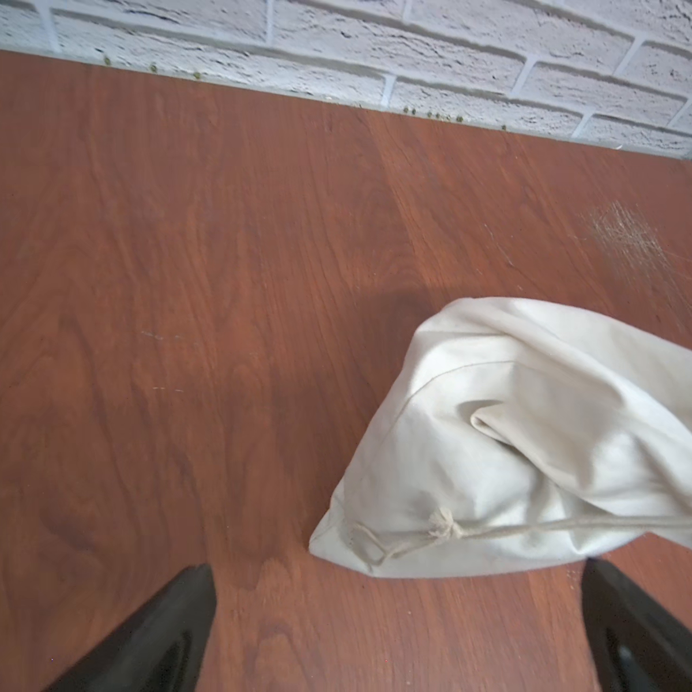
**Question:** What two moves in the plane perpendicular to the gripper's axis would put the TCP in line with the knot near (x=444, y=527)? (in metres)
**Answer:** 0.018 metres to the right and 0.042 metres down

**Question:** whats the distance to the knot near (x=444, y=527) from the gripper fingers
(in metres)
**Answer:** About 0.068 metres

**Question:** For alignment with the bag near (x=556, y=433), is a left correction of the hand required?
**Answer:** No

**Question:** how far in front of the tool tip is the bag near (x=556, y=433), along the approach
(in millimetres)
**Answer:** About 59 millimetres

